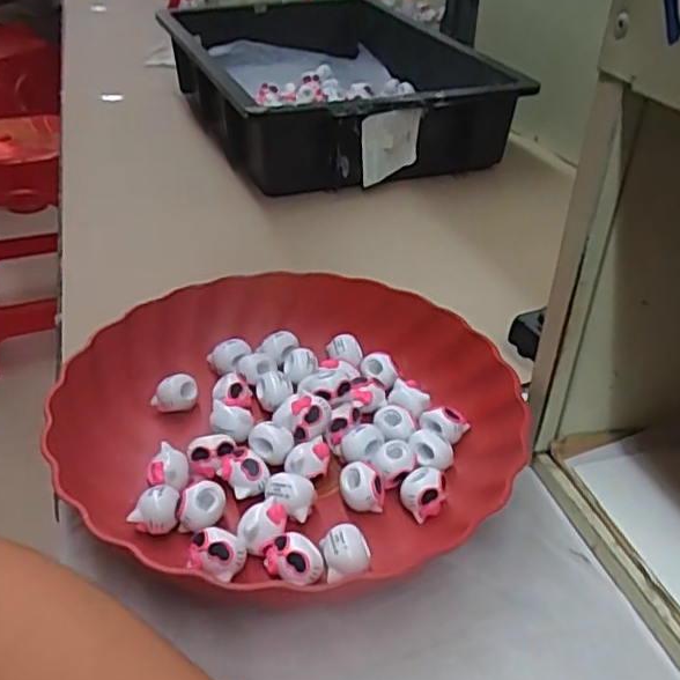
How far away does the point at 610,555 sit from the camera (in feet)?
1.126

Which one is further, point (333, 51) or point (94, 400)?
point (333, 51)

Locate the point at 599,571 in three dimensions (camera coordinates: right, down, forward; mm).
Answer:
(129, 115, 345)

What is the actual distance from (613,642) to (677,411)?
147 millimetres

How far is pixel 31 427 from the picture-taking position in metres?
1.850

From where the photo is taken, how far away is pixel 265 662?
30.3 cm

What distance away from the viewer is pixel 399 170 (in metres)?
0.717

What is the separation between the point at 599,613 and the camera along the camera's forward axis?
32.5 centimetres

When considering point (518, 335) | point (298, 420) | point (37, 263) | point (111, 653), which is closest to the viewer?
point (111, 653)

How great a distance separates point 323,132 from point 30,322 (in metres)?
1.204

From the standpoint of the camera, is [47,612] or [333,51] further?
[333,51]

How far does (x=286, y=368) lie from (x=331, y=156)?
1.027ft

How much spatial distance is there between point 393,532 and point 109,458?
159 millimetres

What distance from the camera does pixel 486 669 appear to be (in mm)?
301

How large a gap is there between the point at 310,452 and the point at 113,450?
0.361 feet

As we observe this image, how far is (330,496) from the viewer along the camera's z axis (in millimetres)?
374

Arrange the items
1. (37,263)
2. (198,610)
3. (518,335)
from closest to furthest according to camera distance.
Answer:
(198,610)
(518,335)
(37,263)

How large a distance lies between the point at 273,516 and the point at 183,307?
170mm

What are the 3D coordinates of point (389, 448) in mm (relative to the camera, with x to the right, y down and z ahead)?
(26, 58, 377)

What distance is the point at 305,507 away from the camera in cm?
35.3

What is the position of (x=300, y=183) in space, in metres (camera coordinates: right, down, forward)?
(-0.043, -0.168, 0.758)

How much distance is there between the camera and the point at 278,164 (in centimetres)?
73.0

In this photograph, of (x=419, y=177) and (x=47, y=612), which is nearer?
(x=47, y=612)
